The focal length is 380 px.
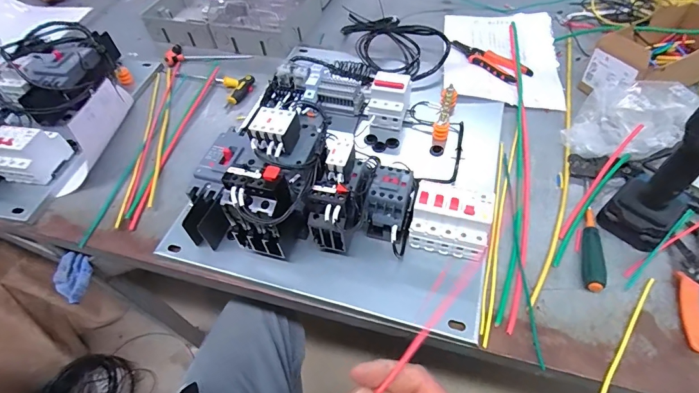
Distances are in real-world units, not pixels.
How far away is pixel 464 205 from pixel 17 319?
1025 millimetres

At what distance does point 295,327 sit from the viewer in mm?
669

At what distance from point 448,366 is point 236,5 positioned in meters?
0.955

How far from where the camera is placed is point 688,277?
17.78 inches

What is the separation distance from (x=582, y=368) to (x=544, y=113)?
409mm

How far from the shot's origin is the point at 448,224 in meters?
0.458

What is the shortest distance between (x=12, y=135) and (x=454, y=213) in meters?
0.650

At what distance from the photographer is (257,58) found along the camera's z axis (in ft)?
2.634

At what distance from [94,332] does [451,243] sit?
108.7 cm

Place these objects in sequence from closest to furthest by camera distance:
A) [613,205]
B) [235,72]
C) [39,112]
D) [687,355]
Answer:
[687,355], [613,205], [39,112], [235,72]

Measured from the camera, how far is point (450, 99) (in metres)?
0.624

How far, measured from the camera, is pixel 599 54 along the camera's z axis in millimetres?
619

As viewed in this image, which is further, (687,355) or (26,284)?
(26,284)

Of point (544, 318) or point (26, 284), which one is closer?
point (544, 318)

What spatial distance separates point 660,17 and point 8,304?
4.727 feet

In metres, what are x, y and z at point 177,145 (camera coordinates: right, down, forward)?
(-0.292, -0.087, 0.652)

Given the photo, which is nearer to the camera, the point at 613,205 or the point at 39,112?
the point at 613,205

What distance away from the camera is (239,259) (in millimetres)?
508

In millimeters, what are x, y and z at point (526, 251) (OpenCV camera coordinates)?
(229, 71, 496)

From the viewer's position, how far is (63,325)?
102.3 centimetres

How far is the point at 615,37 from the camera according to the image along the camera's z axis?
59.5cm

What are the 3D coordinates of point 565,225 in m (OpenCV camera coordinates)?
(0.287, 0.039, 0.510)

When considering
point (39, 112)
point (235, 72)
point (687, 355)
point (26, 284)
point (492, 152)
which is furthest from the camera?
point (26, 284)
